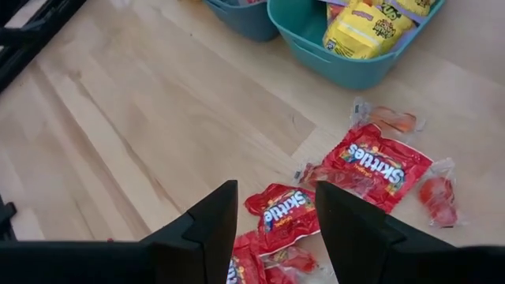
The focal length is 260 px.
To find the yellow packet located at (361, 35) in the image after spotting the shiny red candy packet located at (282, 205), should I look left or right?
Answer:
right
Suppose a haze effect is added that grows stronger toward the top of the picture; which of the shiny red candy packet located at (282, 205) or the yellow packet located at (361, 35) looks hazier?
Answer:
the yellow packet
